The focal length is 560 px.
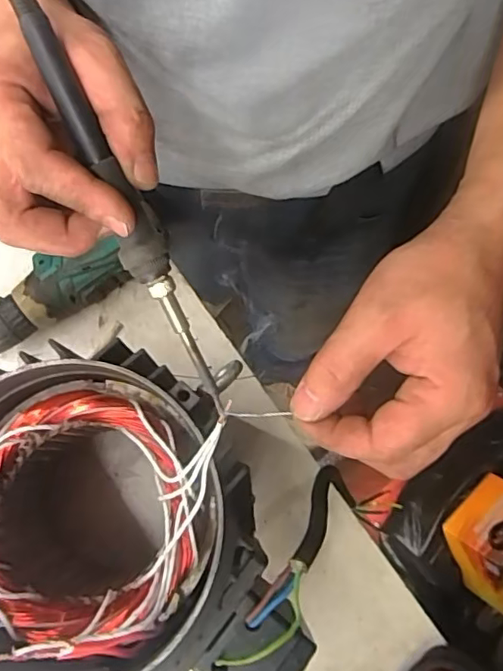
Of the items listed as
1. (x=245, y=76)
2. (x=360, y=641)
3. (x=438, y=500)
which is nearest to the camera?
(x=245, y=76)

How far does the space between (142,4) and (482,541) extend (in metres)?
0.68

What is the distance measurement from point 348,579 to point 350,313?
1.034ft

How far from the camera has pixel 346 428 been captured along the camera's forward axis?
0.850ft

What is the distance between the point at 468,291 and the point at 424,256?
24 millimetres

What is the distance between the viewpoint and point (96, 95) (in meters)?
0.24

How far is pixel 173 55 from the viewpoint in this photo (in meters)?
0.29

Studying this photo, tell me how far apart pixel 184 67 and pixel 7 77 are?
104mm

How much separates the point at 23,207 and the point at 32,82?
5.3 cm

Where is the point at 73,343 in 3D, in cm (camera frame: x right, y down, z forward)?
(-16.4, 0.6, 50.9)

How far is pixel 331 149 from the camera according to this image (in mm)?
373

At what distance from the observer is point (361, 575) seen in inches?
19.05

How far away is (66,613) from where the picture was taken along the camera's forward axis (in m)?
0.32

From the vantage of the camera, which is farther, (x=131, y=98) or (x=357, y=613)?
(x=357, y=613)

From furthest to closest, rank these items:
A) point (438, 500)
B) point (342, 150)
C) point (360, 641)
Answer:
point (438, 500)
point (360, 641)
point (342, 150)

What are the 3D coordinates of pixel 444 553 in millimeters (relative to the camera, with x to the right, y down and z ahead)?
(243, 275, 745)

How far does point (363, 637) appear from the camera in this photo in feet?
1.54

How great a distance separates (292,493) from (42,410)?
0.25m

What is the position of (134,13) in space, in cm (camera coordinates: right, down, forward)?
(-6.0, -16.6, 27.8)

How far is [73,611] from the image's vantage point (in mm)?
323

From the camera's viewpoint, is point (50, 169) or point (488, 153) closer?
point (50, 169)

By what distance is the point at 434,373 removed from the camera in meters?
0.24

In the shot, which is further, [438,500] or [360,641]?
[438,500]
